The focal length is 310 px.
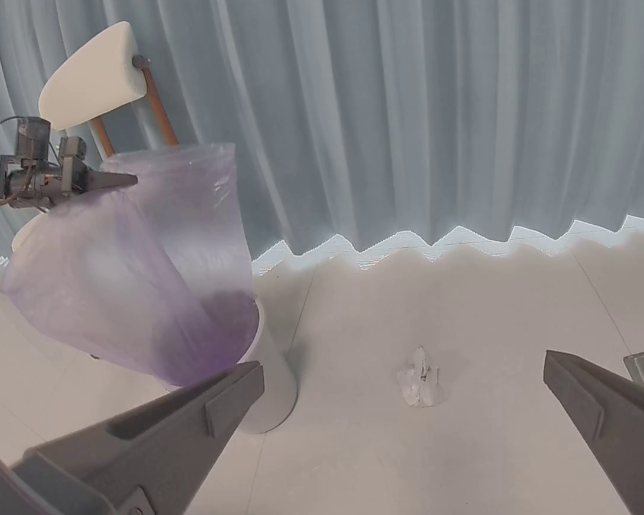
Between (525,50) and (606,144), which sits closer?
(525,50)

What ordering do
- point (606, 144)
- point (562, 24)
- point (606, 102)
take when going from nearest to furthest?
point (562, 24), point (606, 102), point (606, 144)

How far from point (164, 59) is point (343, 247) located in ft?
2.564

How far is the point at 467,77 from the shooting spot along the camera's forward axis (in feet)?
1.868

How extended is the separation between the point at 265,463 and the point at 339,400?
0.199 m

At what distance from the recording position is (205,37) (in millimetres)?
667

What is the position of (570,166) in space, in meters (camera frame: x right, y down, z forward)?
(0.653, -0.233, 0.609)

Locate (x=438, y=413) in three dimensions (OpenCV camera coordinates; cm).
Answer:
(21.3, 31.5, 54.4)

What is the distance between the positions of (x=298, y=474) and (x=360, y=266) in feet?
1.942

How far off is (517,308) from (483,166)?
1.267 feet

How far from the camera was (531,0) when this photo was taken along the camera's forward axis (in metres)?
0.403

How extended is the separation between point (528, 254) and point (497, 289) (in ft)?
0.613

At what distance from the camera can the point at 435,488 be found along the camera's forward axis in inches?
17.42

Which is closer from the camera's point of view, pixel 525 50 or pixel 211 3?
pixel 525 50

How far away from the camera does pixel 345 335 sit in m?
0.765

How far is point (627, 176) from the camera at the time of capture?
567mm

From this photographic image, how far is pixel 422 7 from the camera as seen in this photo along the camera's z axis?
49.6 cm

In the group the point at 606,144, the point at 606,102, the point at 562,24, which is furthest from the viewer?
the point at 606,144

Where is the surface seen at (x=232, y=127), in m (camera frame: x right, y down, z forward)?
(-0.266, -0.356, 0.830)

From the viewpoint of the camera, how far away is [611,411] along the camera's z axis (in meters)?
0.050

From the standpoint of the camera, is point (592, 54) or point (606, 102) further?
point (606, 102)

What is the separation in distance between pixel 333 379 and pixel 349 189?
0.474 meters

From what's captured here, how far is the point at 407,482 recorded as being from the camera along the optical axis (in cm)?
46.8
